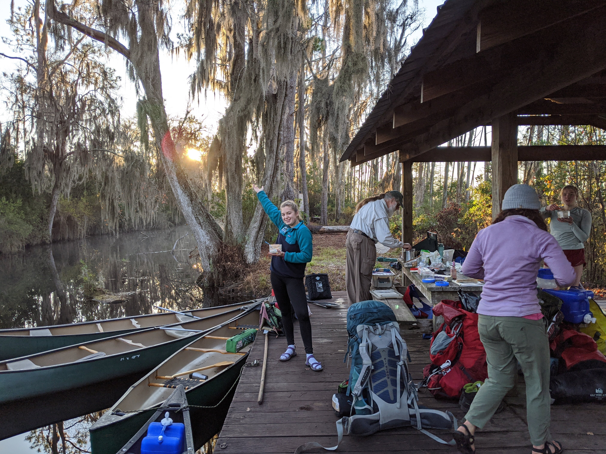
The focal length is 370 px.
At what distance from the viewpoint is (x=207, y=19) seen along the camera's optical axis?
1052 cm

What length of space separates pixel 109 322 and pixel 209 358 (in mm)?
2800

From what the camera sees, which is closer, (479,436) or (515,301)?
(515,301)

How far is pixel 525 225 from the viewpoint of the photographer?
2.24 meters

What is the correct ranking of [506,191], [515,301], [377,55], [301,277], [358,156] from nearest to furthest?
1. [515,301]
2. [506,191]
3. [301,277]
4. [358,156]
5. [377,55]

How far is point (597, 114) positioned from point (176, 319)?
25.9ft

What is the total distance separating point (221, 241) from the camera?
497 inches

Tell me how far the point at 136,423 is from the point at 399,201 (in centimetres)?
362

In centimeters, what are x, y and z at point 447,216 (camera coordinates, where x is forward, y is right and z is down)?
(1216, 475, -35)

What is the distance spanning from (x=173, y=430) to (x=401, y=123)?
3.76 m

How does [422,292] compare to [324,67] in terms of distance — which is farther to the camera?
[324,67]

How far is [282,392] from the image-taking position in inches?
135

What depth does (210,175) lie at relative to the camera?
12.1 meters

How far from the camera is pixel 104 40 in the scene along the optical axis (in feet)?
37.9

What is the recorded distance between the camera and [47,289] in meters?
13.3

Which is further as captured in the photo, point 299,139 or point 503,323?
point 299,139

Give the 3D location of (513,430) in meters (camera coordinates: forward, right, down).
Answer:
(2.69, 1.53, 1.48)

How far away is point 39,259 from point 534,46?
23784 millimetres

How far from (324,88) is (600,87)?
12.7 meters

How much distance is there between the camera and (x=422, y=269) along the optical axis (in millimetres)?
4347

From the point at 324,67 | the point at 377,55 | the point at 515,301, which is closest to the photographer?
the point at 515,301

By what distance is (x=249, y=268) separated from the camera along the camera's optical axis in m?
12.0

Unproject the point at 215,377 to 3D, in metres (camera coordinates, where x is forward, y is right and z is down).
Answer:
(4.27, -1.01, 1.74)
